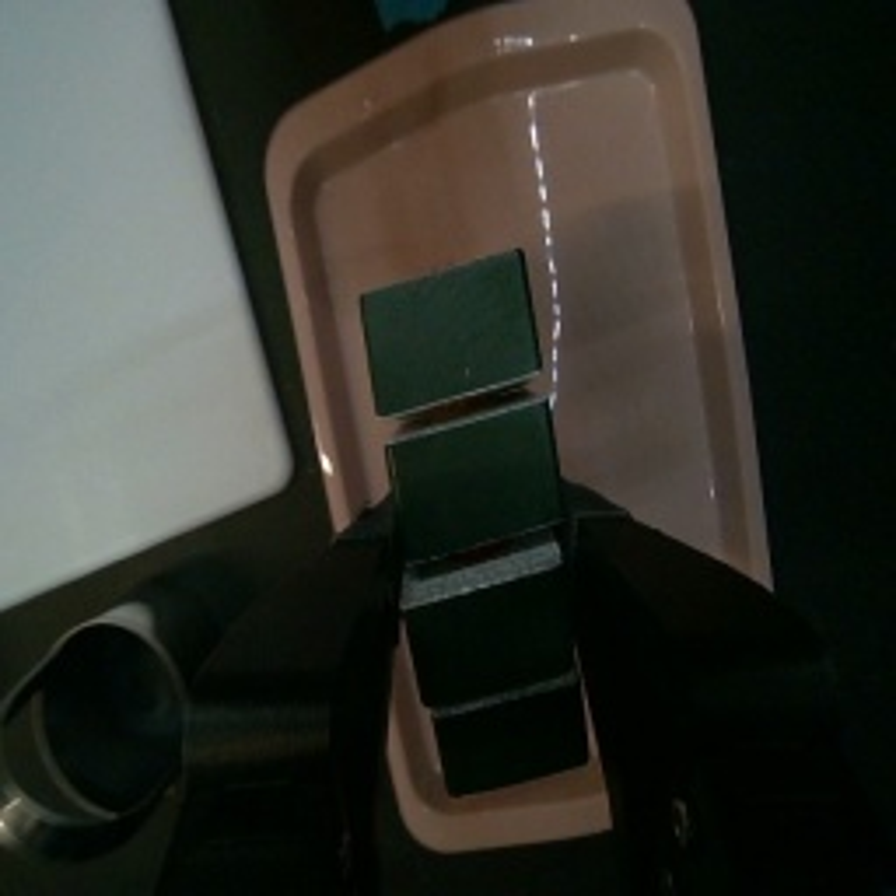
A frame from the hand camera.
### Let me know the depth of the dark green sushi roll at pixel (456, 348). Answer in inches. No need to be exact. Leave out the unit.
4

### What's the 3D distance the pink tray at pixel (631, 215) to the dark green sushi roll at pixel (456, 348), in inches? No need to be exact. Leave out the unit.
5

